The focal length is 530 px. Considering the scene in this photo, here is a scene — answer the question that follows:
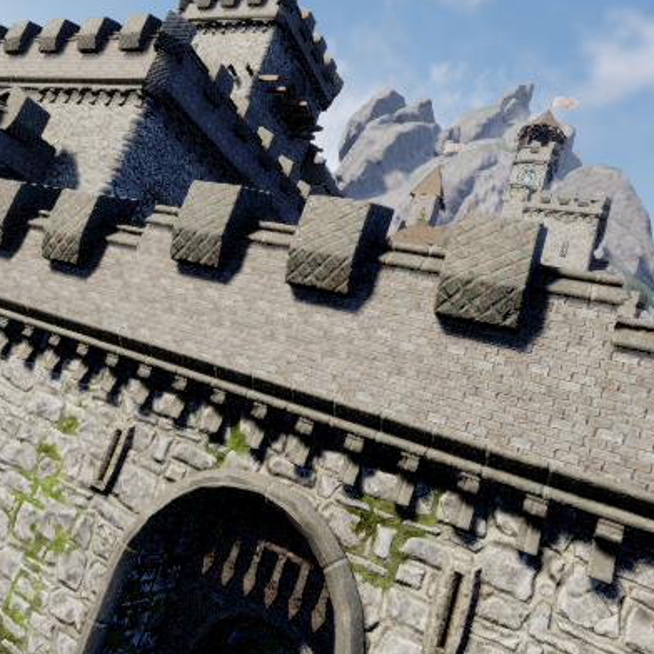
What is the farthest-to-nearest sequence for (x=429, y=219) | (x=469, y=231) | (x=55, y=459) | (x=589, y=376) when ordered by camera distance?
(x=429, y=219) > (x=55, y=459) > (x=469, y=231) > (x=589, y=376)

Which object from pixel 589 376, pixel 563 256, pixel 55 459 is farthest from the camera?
pixel 563 256

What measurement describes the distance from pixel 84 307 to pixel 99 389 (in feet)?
6.53

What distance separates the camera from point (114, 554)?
10.6m

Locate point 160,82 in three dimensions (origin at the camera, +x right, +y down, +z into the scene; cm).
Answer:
(-765, -1128, 2407)

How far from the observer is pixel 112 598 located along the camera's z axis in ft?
34.2

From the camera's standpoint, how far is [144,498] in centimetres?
1096

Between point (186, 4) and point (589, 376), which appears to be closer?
point (589, 376)

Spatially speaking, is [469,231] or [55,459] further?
[55,459]

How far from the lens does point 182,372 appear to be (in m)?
11.0

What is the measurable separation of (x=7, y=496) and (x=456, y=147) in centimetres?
7082

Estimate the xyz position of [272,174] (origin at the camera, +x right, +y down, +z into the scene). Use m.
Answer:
(-3.49, -9.82, 33.78)

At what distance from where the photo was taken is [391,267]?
998cm

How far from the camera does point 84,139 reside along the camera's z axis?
25015 mm

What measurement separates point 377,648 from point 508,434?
3.97m

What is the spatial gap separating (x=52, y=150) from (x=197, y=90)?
7.63m

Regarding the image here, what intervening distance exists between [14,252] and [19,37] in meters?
21.6

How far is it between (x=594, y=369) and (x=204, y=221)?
25.9 ft

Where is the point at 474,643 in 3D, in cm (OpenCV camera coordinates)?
(221, 473, 821)

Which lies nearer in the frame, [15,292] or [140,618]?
[140,618]

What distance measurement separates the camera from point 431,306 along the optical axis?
9.49 m

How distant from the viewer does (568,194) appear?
76760 millimetres

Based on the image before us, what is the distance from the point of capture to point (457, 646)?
8.17m
